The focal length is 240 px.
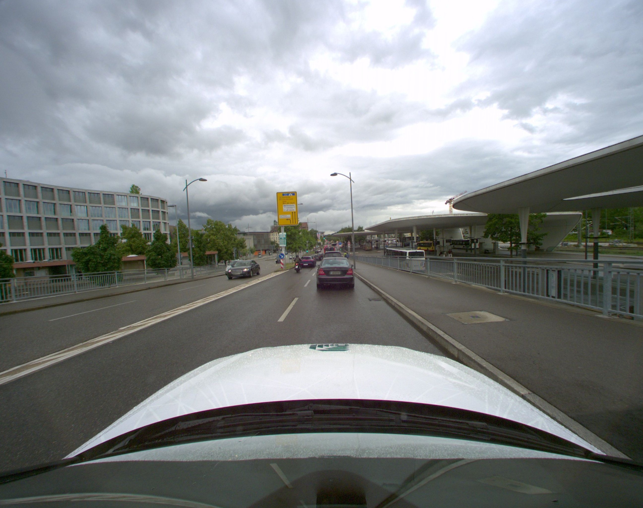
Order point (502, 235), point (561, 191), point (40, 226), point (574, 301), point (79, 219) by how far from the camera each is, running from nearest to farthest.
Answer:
1. point (561, 191)
2. point (574, 301)
3. point (502, 235)
4. point (40, 226)
5. point (79, 219)

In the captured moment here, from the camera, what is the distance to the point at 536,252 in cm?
4907

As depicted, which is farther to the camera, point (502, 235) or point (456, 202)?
point (502, 235)

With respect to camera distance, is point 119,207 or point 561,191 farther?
point 119,207

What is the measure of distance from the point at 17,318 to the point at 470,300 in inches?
529

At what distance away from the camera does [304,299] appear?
8190 mm

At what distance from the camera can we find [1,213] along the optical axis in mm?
51109

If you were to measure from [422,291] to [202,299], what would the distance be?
791cm

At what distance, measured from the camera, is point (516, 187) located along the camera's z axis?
13197 mm

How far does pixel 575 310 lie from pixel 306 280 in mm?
16137

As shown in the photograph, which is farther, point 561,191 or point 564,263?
point 564,263

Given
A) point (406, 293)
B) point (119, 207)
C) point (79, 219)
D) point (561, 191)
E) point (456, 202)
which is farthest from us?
point (119, 207)

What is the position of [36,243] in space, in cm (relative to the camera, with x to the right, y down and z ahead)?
(-6717, -207, 5582)

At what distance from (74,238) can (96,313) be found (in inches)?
3117

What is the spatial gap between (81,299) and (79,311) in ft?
13.2

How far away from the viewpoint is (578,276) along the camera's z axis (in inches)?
933

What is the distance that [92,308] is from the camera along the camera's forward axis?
27.5ft

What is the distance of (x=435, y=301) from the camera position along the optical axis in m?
6.31

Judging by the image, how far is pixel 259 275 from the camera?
20.7 metres

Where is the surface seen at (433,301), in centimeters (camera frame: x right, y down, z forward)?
(285, 126, 637)

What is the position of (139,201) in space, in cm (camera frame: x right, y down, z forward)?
(-5660, -1522, 7281)

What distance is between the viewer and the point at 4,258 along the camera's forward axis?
10.9 metres

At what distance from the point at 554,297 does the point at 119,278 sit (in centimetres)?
2132
